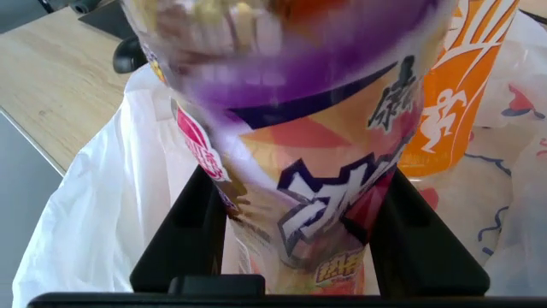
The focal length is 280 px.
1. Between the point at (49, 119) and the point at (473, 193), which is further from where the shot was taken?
point at (49, 119)
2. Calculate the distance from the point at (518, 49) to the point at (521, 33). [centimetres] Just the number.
1.1
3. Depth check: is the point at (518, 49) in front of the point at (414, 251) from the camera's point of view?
No.
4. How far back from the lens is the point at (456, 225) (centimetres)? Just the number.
16.7
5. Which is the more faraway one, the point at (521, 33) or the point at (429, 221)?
point at (521, 33)
